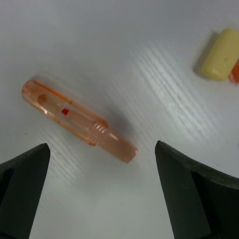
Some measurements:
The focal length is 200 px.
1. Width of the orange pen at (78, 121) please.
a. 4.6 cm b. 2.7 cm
b
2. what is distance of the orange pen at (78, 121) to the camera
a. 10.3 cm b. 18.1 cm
b
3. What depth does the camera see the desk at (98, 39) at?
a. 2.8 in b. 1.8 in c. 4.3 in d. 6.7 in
d
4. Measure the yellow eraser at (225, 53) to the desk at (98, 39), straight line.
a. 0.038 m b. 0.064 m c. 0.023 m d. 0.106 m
d
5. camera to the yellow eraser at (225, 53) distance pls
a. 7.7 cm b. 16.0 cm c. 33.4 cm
b
